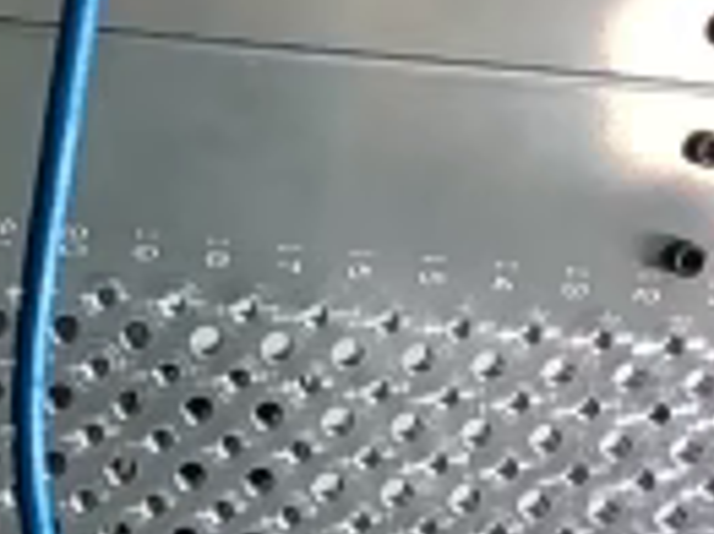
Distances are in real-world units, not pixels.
The vector from pixel (68, 286) to pixel (307, 62) has a length of 8.8 centimetres.
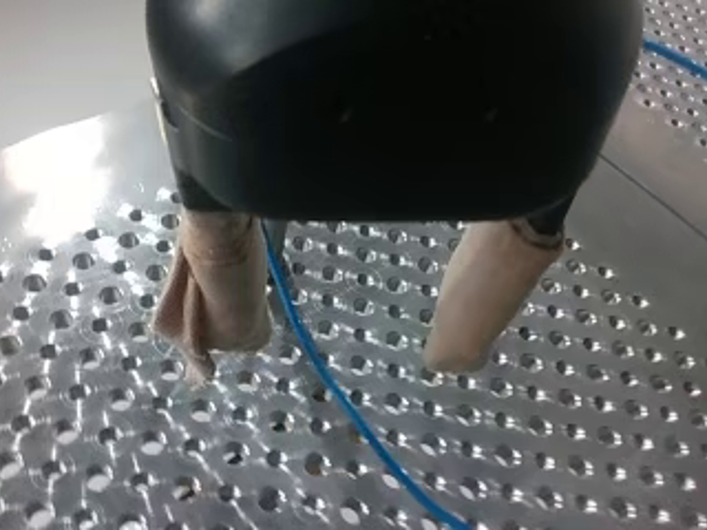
The vector from pixel (237, 367) to pixel (509, 429) has a length of 10.6 centimetres.
